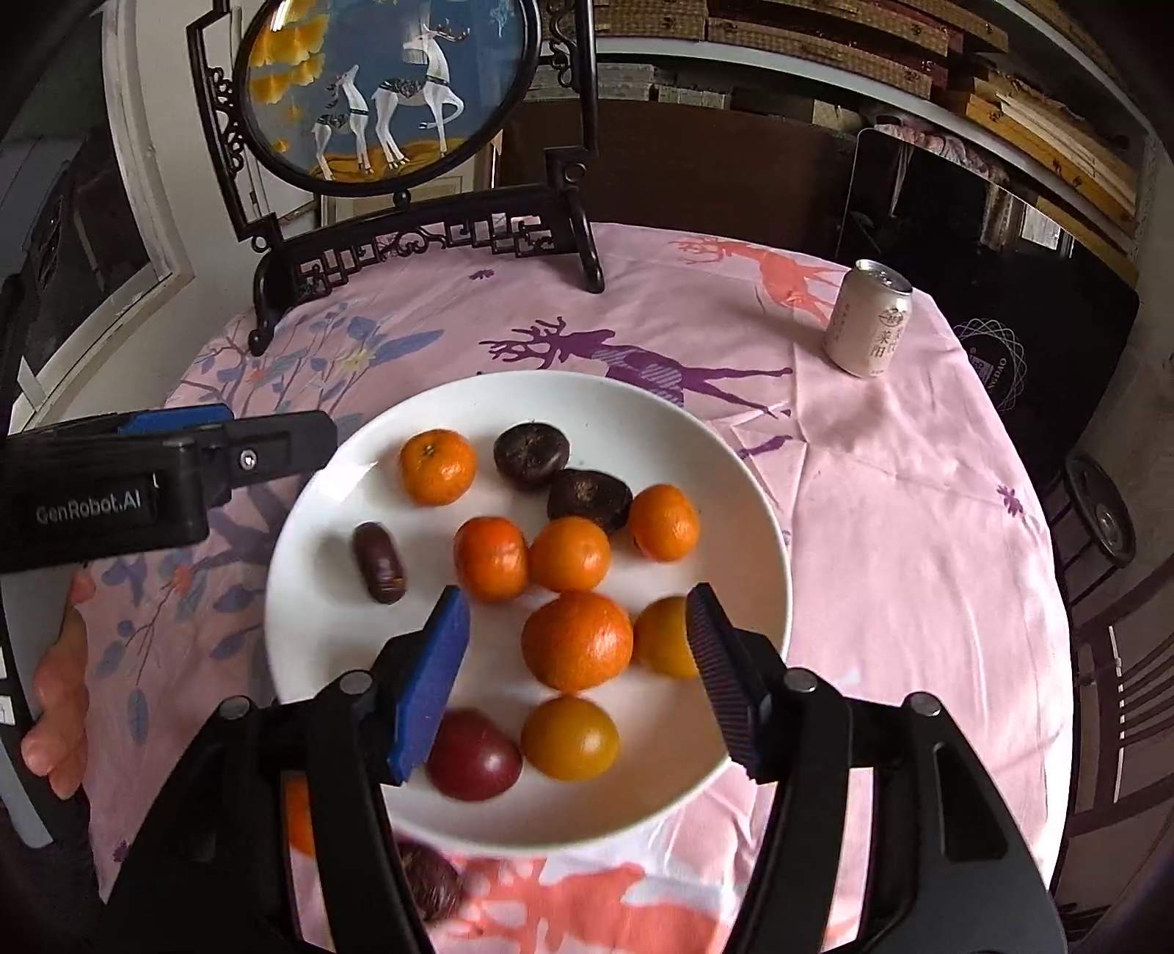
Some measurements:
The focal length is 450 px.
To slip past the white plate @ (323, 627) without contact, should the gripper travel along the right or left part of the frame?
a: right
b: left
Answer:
a
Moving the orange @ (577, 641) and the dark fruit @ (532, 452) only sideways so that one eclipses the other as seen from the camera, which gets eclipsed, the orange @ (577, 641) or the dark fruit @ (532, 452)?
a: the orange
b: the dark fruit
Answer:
b
